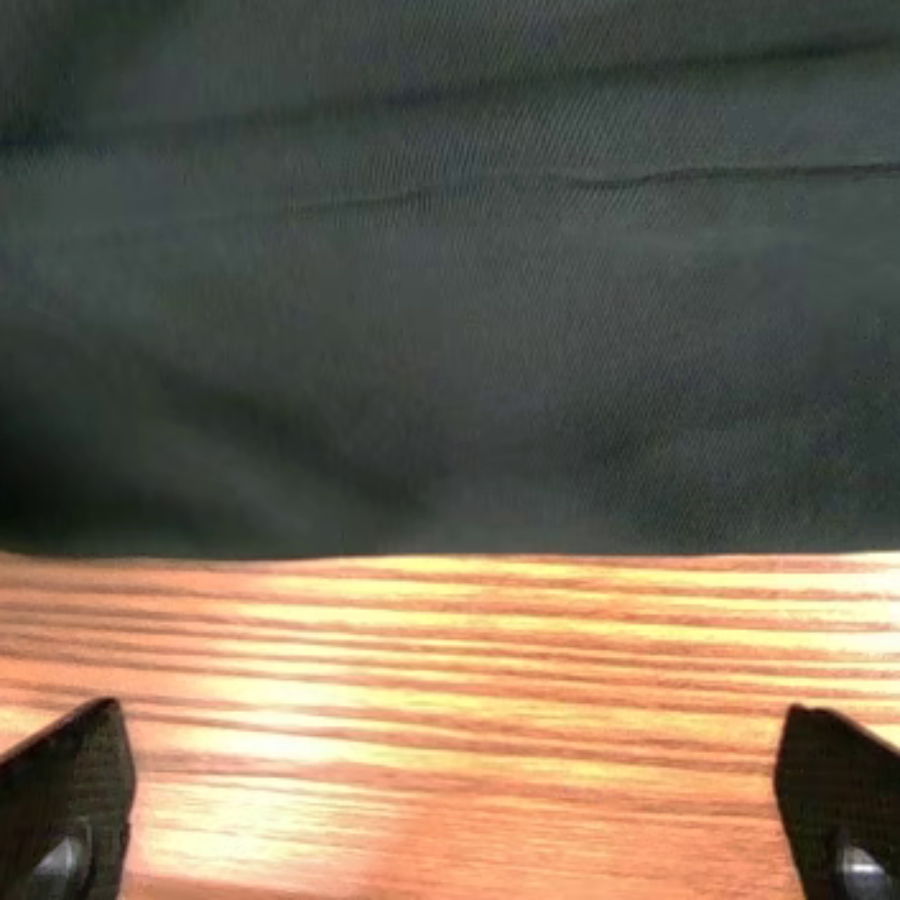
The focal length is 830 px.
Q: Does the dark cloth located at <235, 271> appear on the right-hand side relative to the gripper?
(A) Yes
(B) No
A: B
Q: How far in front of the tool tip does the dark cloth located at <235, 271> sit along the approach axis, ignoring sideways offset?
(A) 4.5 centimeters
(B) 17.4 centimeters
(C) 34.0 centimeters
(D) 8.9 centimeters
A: D
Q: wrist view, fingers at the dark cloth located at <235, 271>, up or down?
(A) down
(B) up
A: B
